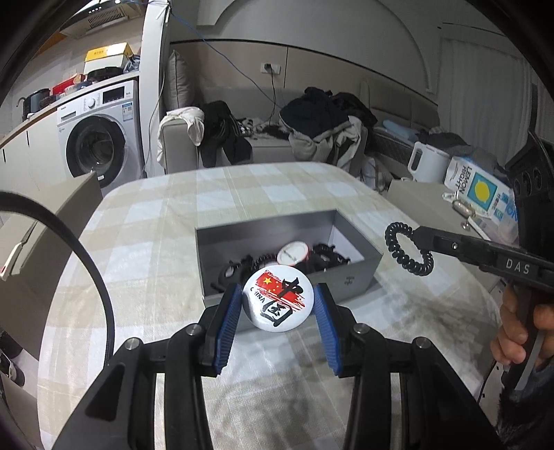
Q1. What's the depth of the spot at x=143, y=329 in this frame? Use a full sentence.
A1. The spot at x=143, y=329 lies at roughly 17.8 cm from the camera.

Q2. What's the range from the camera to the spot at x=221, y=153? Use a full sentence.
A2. The spot at x=221, y=153 lies at roughly 107.8 cm from the camera.

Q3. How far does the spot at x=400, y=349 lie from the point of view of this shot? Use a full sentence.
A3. The camera sees the spot at x=400, y=349 at a depth of 6.6 cm.

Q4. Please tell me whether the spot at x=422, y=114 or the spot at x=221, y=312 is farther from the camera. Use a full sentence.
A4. Comparing the spot at x=422, y=114 with the spot at x=221, y=312, the object at greater depth is the spot at x=422, y=114.

